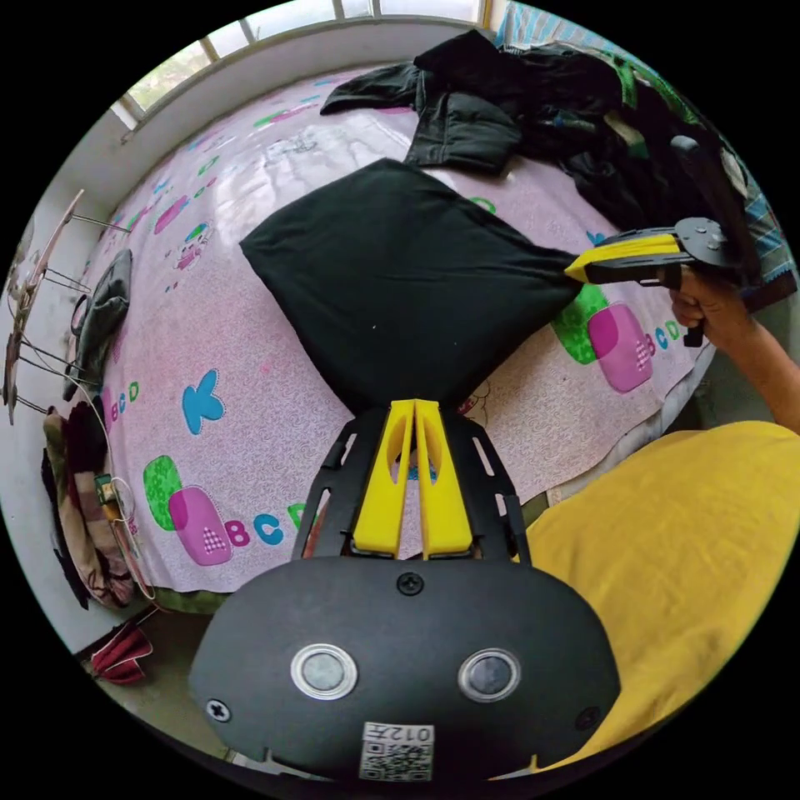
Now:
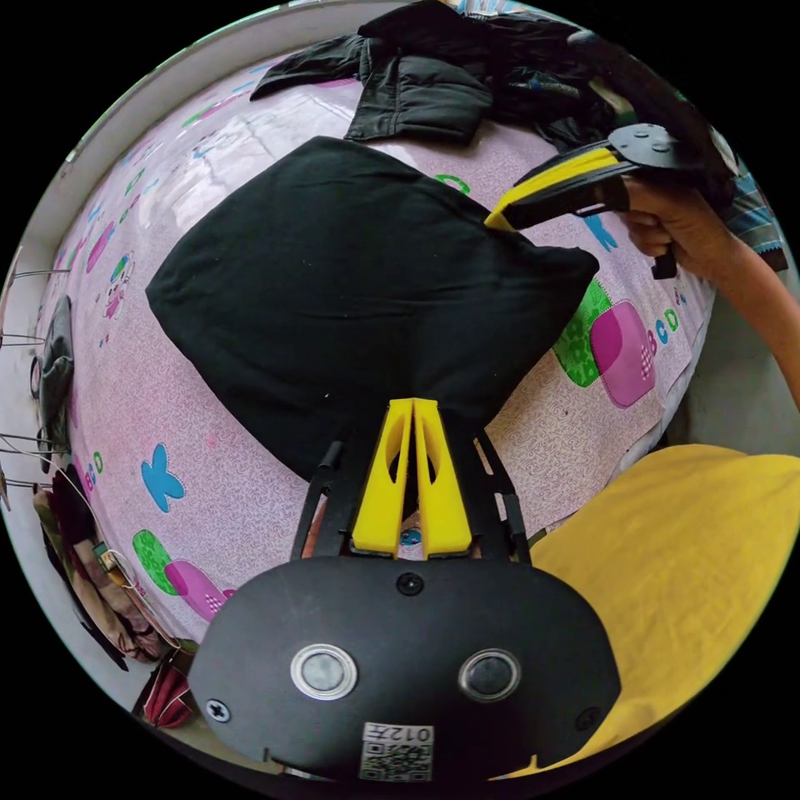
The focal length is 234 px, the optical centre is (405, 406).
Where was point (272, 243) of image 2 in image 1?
[349, 226]
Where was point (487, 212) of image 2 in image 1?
[505, 225]
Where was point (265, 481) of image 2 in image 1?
[306, 403]
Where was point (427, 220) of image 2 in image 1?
[460, 226]
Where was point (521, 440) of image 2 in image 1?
[525, 397]
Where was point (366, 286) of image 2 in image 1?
[414, 262]
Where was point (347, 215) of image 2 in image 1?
[405, 216]
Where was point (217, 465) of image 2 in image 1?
[264, 388]
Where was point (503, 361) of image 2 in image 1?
[509, 320]
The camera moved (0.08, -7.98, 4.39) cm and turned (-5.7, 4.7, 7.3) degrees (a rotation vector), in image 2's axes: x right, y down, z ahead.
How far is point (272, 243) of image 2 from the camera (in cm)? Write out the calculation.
Same point in image 1: (349, 226)
Lens distortion: too large to triangulate
Estimated depth ≈ 13.8 cm
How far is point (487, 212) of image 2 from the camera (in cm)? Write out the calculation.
Same point in image 1: (505, 225)
Lens distortion: too large to triangulate
Estimated depth ≈ 16.0 cm
